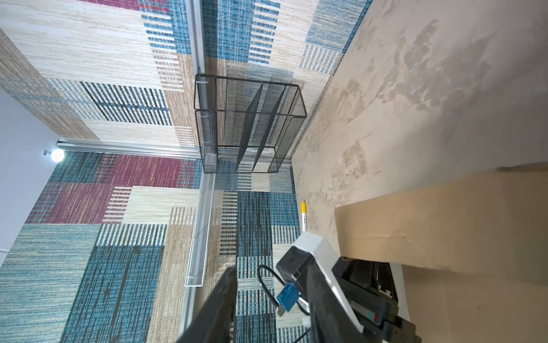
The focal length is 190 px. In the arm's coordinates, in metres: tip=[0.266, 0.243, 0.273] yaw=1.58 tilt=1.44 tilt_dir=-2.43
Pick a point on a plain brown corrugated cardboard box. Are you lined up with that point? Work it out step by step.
Plain brown corrugated cardboard box: at (467, 227)
Going straight down, the gripper lands at: (451, 272)
Error right in the image ≈ 0.016 m
Error up in the image ≈ 0.023 m
Image right, in the arm's axes = (cos(yaw), sin(yaw)) = (cos(1.58), sin(1.58)) = (-0.009, 1.000)
Image up, in the arm's axes = (-sin(yaw), cos(yaw)) = (-1.000, -0.009)
Move = error right * image right + error up * image up = 0.016 * (-0.009, 1.000) + 0.023 * (-1.000, -0.009) = (-0.023, 0.016) m
New position = tip + move = (0.266, 0.243) + (-0.023, 0.016) = (0.243, 0.259) m
Distance to move = sqrt((-0.023)^2 + 0.016^2) = 0.028 m
Lined up (within 0.02 m)? 0.028 >= 0.02, so no
